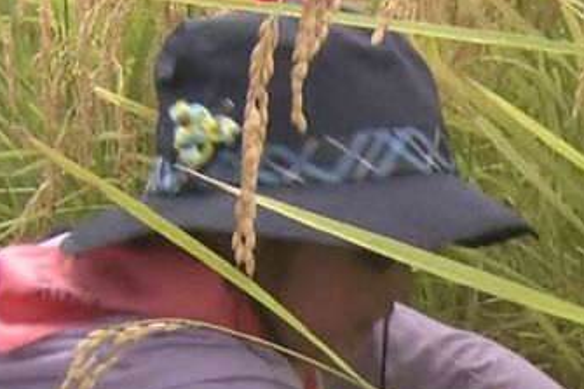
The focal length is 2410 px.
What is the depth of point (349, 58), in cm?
149.5
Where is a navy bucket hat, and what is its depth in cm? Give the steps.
Location: (314, 166)
Endpoints: (157, 124), (530, 229)
Apparent size = √((530 − 157)² + (229 − 124)²) = 387 px
Physical size ≈ 24.1 cm
Distance = focal length × physical size / apparent size = 2410 × 24.1 / 387 = 150.1 cm
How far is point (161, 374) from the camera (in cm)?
150.2
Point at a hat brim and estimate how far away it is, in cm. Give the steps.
Location: (342, 203)
Endpoints: (63, 241), (523, 220)
Apparent size = √((523 − 63)² + (241 − 220)²) = 460 px
Physical size ≈ 28.4 cm
Distance = focal length × physical size / apparent size = 2410 × 28.4 / 460 = 148.8 cm
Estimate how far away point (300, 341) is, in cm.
155.9
